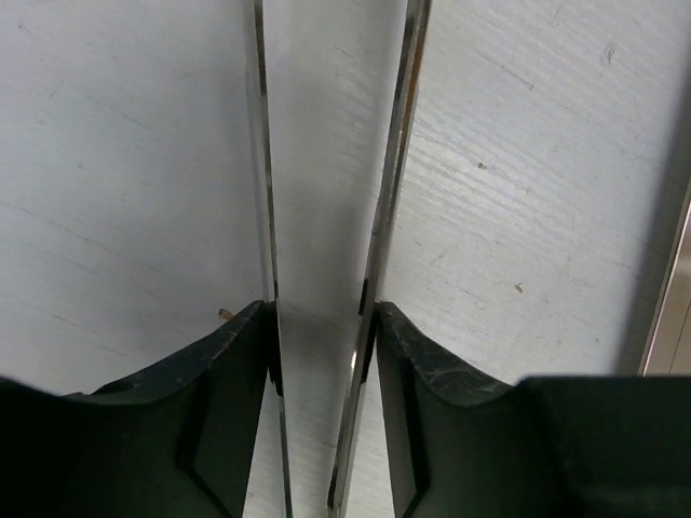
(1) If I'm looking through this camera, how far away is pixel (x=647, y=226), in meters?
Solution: approx. 0.15 m
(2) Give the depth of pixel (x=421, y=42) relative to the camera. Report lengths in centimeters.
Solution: approx. 13 cm
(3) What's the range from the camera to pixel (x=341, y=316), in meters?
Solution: approx. 0.15 m
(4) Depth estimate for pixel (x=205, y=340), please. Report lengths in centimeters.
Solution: approx. 11 cm
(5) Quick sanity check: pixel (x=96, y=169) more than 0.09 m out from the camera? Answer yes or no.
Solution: yes
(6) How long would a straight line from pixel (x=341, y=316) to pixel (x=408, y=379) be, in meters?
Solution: approx. 0.07 m
